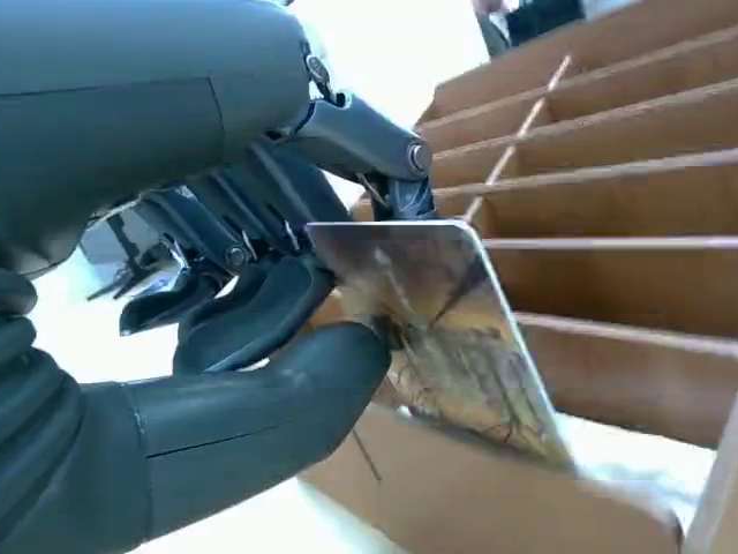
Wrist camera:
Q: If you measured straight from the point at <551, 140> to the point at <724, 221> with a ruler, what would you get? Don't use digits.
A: seven centimetres
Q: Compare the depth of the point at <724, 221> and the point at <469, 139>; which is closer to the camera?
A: the point at <724, 221>
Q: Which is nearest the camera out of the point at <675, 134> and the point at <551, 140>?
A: the point at <675, 134>
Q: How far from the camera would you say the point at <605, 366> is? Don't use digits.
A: twelve centimetres
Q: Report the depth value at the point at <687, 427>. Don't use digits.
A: eleven centimetres
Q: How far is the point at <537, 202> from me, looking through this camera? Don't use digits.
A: seventeen centimetres
